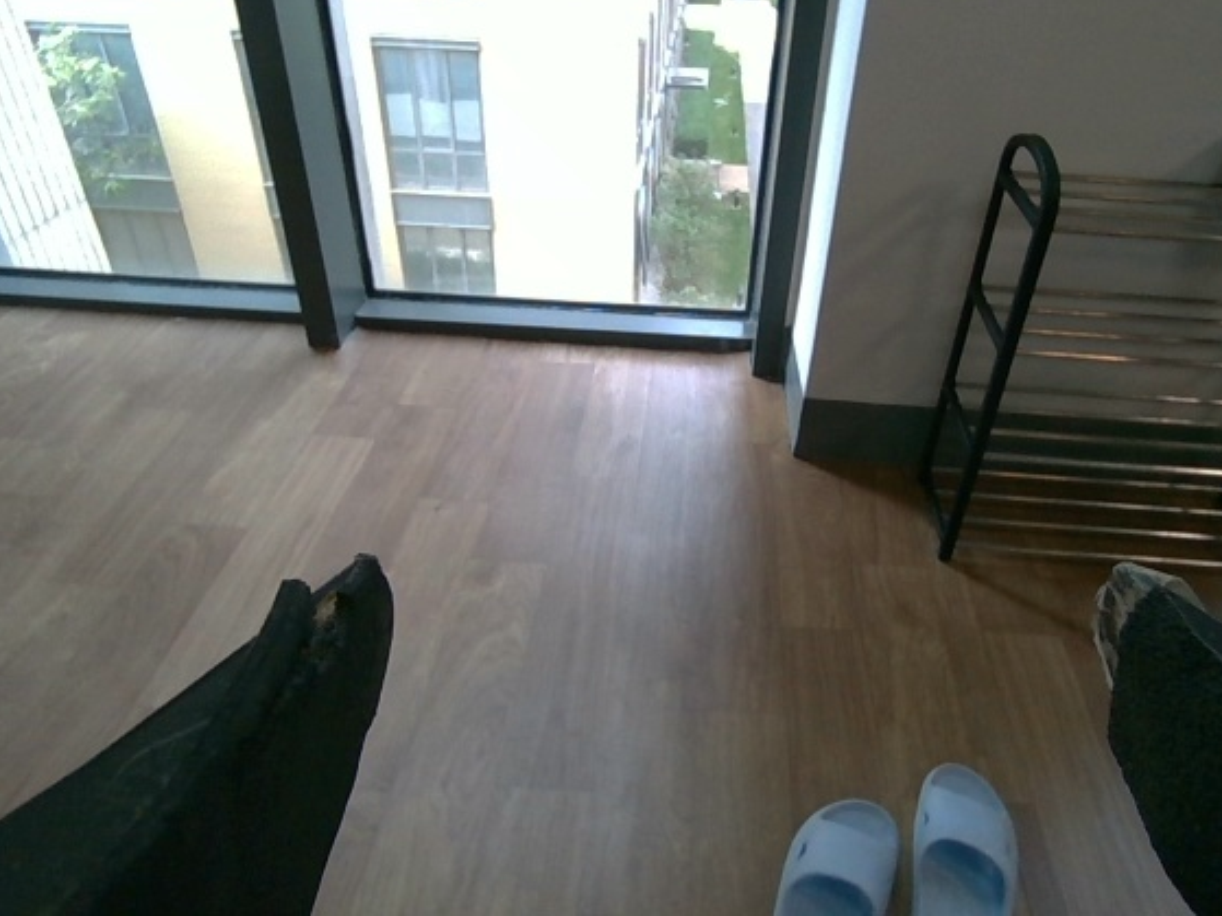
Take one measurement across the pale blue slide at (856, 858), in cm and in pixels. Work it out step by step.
Actual size ≈ 9.4 cm
Edge pixels: (788, 858), (897, 858)
Size in pixels = 897 − 788 = 109 px
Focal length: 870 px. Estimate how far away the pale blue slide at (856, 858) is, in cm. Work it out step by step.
Distance = focal length × actual size / size in pixels = 870 × 9.4 / 109 = 75.0 cm
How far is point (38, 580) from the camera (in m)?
1.069
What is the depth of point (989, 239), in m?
0.979
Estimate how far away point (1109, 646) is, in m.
0.103
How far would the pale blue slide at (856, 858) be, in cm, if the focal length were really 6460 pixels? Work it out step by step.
Distance = focal length × actual size / size in pixels = 6460 × 9.4 / 109 = 557.1 cm
